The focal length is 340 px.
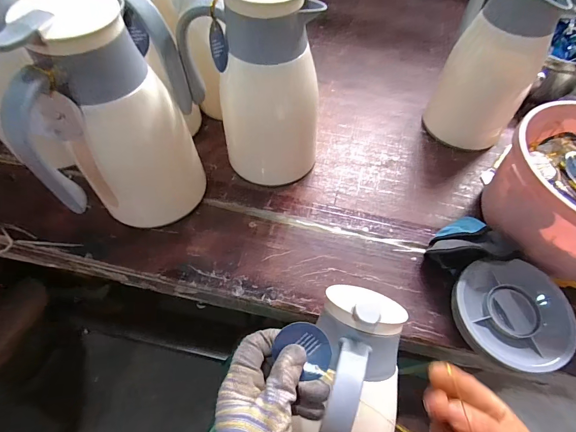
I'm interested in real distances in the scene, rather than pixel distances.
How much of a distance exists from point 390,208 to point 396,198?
0.88 inches

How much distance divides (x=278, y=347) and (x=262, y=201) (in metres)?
0.257

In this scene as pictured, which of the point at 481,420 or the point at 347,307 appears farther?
the point at 347,307

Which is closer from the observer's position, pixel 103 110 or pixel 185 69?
pixel 103 110

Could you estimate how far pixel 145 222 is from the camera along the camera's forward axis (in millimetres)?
471

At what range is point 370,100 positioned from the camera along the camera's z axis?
2.113 ft

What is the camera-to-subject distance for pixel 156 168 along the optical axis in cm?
43.1

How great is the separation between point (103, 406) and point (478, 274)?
99.3cm

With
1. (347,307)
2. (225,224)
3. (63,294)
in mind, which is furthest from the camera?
(63,294)

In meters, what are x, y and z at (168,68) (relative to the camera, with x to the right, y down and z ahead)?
(-0.143, -0.179, 0.433)

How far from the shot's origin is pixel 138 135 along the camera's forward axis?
15.36 inches

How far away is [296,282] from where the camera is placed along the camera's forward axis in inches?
17.42

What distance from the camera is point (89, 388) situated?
3.119ft

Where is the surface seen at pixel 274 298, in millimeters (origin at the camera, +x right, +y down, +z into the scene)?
(-16, 103, 431)

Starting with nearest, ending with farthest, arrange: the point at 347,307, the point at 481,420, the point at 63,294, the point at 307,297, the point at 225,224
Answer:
the point at 481,420, the point at 347,307, the point at 307,297, the point at 225,224, the point at 63,294

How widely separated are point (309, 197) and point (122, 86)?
0.273m

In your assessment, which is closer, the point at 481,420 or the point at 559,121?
the point at 481,420

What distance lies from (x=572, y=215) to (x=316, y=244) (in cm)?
29.4

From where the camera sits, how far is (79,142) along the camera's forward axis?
37.1cm

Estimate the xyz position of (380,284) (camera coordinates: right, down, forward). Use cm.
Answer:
(12.2, 8.9, 43.8)

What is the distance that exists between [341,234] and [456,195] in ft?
0.677

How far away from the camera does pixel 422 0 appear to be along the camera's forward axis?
86.9 cm

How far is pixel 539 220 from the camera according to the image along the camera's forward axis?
0.374 metres
